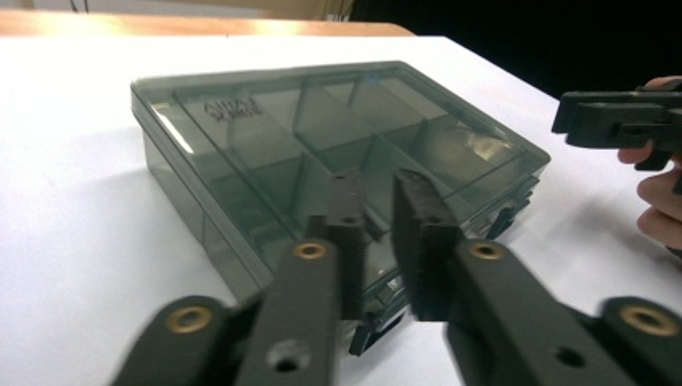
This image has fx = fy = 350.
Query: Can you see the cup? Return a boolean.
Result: False
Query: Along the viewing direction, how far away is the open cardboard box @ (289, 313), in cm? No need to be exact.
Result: Not in the image
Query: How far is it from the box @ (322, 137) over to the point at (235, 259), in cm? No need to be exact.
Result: 7
